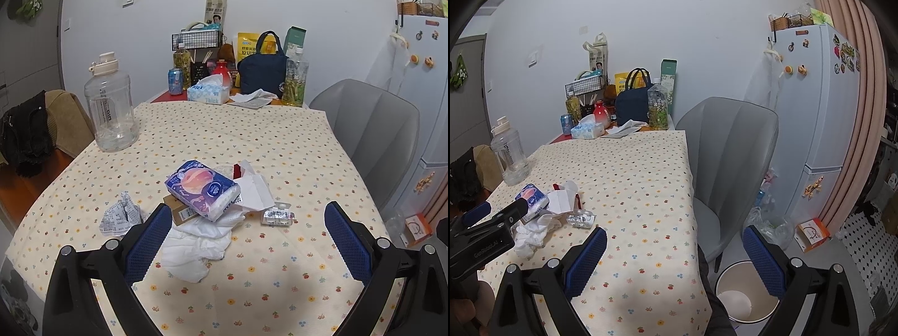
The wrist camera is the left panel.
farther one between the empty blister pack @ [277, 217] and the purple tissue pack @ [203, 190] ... empty blister pack
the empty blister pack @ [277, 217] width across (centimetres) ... 4.3
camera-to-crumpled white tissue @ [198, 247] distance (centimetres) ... 19.6
